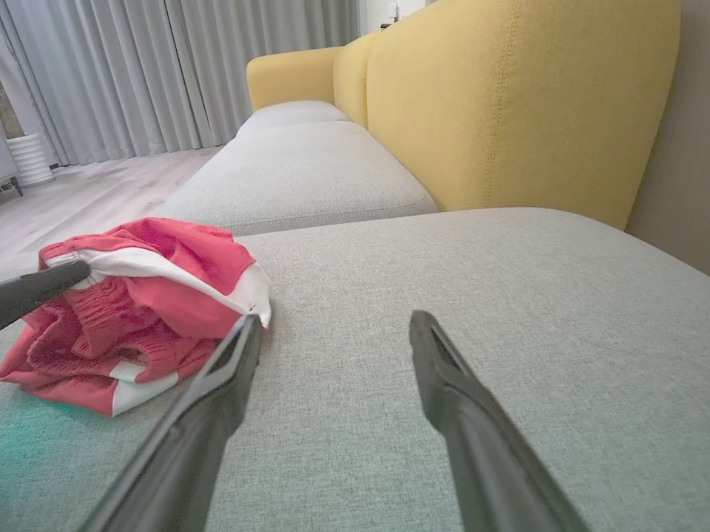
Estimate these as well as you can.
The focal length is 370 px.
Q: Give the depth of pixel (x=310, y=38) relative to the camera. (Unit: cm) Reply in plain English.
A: The estimated depth of pixel (x=310, y=38) from the camera is 329.4 cm.
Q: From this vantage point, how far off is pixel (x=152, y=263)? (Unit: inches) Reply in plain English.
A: The camera is separated from pixel (x=152, y=263) by 7.8 in.
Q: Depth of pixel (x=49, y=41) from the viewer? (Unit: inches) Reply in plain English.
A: The distance between the lens and pixel (x=49, y=41) is 115.5 in.
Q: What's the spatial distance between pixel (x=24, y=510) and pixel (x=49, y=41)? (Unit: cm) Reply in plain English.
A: As the crow flies, pixel (x=24, y=510) to pixel (x=49, y=41) is 419.1 cm.
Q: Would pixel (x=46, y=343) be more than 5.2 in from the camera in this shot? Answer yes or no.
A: yes
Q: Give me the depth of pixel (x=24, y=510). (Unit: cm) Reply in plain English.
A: Looking through the camera, pixel (x=24, y=510) is about 15.8 cm away.
